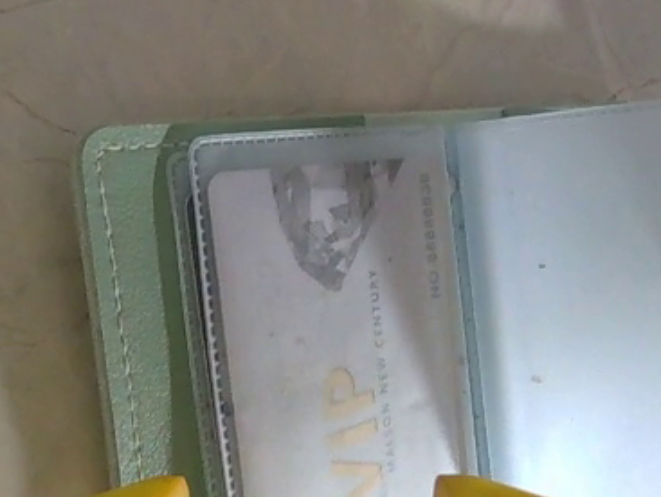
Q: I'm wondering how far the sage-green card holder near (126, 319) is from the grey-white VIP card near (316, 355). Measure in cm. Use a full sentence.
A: Going straight from the grey-white VIP card near (316, 355) to the sage-green card holder near (126, 319) covers 3.5 centimeters.
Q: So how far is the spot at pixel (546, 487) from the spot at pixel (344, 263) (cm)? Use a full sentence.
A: Measured in 3D, the distance from the spot at pixel (546, 487) to the spot at pixel (344, 263) is 6.6 centimeters.
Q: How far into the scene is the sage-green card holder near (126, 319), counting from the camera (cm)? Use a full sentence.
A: Measured from the camera, the sage-green card holder near (126, 319) is 10.2 centimeters away.
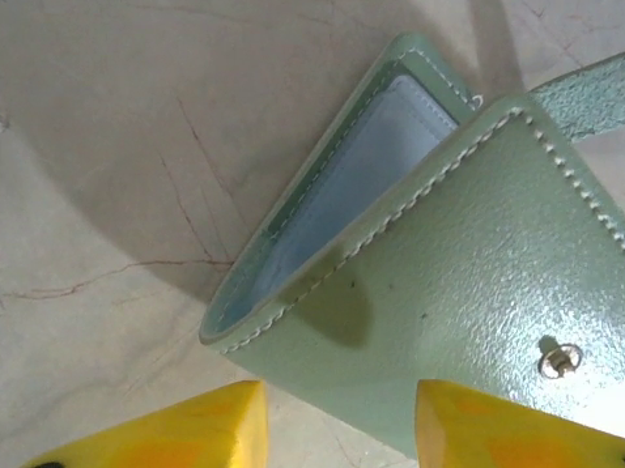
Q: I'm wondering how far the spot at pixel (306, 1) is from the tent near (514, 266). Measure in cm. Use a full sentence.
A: Going straight from the tent near (514, 266) to the spot at pixel (306, 1) covers 7.1 centimeters.
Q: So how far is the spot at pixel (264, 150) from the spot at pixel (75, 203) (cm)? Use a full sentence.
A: Measured in 3D, the distance from the spot at pixel (264, 150) to the spot at pixel (75, 203) is 3.9 centimeters.
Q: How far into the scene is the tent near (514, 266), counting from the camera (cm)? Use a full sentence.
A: Measured from the camera, the tent near (514, 266) is 8.7 centimeters away.
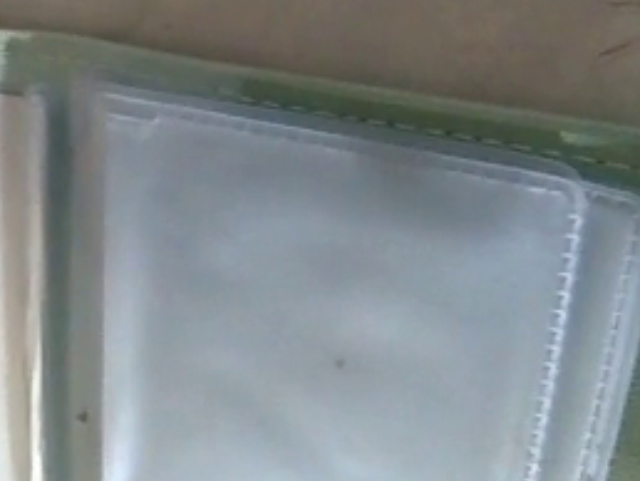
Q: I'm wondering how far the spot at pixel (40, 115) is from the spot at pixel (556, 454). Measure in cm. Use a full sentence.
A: Going straight from the spot at pixel (556, 454) to the spot at pixel (40, 115) covers 7.5 centimeters.
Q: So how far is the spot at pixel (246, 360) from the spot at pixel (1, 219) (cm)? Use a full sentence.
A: Measured in 3D, the distance from the spot at pixel (246, 360) to the spot at pixel (1, 219) is 4.0 centimeters.
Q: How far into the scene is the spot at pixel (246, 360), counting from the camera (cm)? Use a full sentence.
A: Measured from the camera, the spot at pixel (246, 360) is 12.0 centimeters away.
